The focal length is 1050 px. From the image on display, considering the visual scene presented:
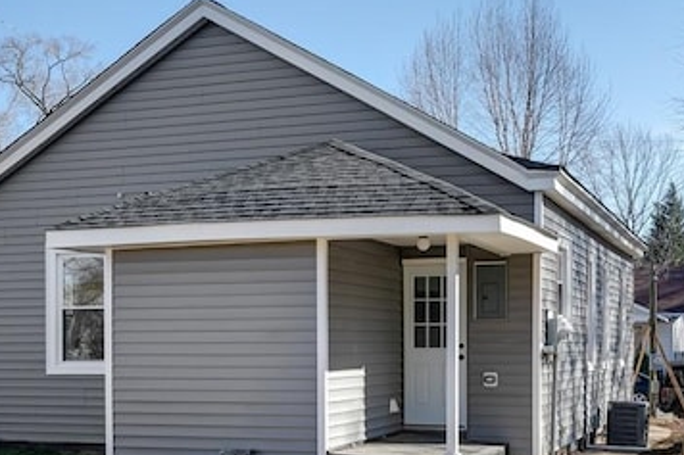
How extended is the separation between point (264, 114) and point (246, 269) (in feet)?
10.5

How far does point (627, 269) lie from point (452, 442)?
12.2m

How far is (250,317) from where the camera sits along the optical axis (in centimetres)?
1068

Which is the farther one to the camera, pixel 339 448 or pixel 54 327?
pixel 54 327

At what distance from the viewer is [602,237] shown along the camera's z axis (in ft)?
57.0

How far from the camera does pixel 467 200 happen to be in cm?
1028

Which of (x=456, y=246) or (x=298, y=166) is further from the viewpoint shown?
(x=298, y=166)

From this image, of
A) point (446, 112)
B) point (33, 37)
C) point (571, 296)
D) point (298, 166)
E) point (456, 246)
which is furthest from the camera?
point (33, 37)

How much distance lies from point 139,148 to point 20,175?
1839 mm

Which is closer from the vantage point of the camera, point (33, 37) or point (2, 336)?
point (2, 336)

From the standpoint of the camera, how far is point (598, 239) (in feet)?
56.6

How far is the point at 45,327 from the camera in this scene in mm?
13749

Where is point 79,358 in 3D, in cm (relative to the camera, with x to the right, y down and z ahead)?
(-351, 174, 1376)

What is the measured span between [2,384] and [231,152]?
4479mm

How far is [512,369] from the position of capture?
12.4 metres

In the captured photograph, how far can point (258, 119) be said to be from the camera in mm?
13385

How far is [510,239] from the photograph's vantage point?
35.7 ft

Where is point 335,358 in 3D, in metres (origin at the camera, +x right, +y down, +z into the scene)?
(-0.07, 1.33, 10.68)

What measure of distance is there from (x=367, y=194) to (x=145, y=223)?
229 cm

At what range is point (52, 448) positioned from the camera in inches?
534

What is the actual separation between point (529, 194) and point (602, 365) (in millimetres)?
6779

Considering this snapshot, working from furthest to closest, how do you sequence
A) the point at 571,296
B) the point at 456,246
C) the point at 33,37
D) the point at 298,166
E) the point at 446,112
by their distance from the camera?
the point at 33,37 > the point at 446,112 > the point at 571,296 > the point at 298,166 > the point at 456,246

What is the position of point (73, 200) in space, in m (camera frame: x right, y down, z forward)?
(-3.64, -0.37, 14.05)
